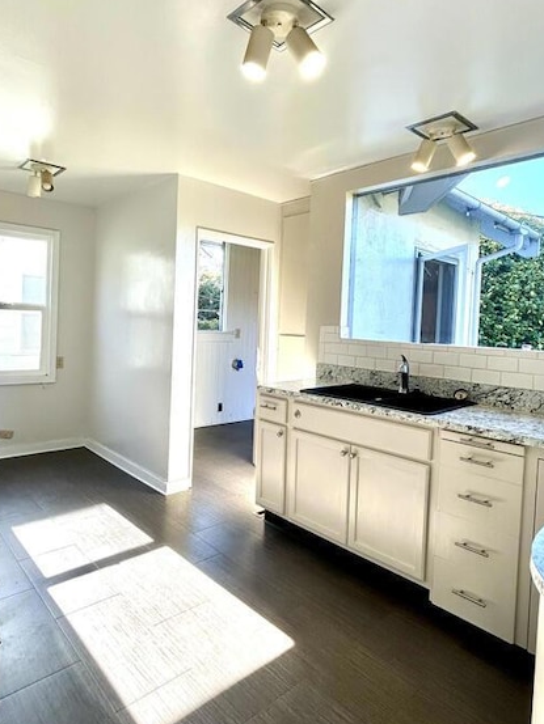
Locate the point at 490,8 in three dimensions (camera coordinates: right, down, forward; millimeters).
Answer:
(730, -1186, 1490)

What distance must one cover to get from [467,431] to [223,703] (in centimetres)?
141

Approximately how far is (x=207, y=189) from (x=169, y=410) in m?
1.74

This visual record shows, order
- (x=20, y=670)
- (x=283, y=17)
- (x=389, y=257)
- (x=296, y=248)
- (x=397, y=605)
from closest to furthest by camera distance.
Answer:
(x=283, y=17), (x=20, y=670), (x=397, y=605), (x=389, y=257), (x=296, y=248)

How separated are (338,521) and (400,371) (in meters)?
0.95

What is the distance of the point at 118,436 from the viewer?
13.8ft

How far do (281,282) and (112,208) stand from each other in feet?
5.85

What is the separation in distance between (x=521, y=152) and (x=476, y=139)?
26 centimetres

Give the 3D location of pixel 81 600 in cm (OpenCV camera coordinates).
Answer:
(-90, 112, 225)

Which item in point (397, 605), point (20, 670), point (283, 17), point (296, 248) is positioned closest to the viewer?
point (283, 17)

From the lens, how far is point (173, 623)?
2.09m

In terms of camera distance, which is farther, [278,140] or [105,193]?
[105,193]

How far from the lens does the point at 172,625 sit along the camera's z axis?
208 cm

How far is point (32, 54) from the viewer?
1857 millimetres

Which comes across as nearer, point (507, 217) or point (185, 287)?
point (507, 217)

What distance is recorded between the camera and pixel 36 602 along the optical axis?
2226 mm

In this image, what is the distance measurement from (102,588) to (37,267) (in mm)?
3188

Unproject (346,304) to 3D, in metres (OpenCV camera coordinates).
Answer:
(0.53, -0.42, 3.27)

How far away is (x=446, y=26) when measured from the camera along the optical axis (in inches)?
62.8

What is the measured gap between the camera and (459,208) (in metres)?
2.84

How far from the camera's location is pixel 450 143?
2.28 m

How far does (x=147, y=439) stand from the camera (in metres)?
3.79

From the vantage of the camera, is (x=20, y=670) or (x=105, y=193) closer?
(x=20, y=670)
